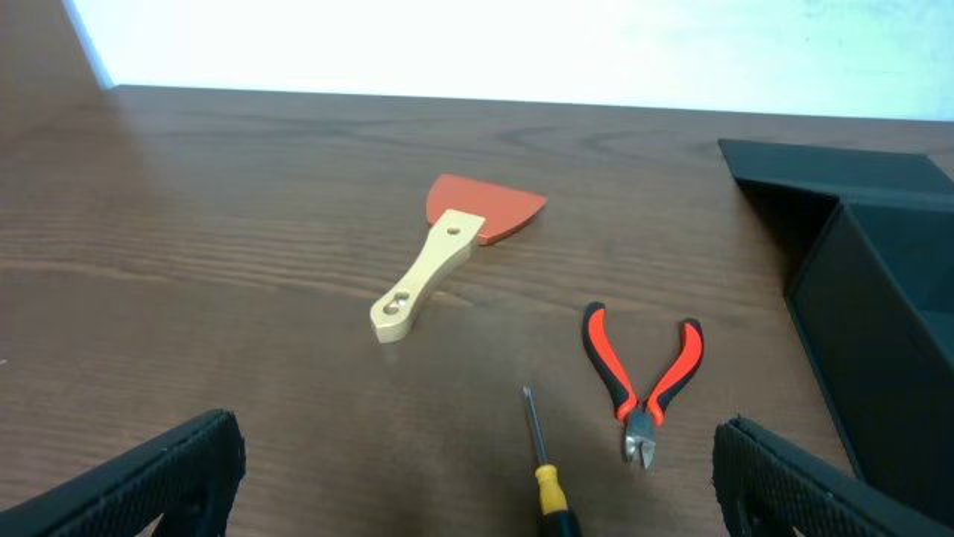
1. Is the gripper currently to the right of the pliers, so that it must move left?
[A] No
[B] Yes
[A] No
2. Under 0.12 metres from my fingertips to the orange scraper?
[A] Yes
[B] No
[B] No
3. depth of the pliers
[A] 0.253 metres
[B] 0.555 metres
[A] 0.253 metres
